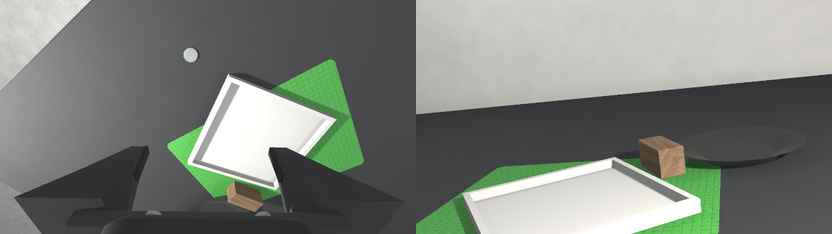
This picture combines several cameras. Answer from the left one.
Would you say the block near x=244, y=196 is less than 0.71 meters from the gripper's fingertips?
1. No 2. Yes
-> 2.
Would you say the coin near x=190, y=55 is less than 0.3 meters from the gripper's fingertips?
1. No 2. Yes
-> 2.
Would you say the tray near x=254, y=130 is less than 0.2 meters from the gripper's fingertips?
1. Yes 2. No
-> 2.
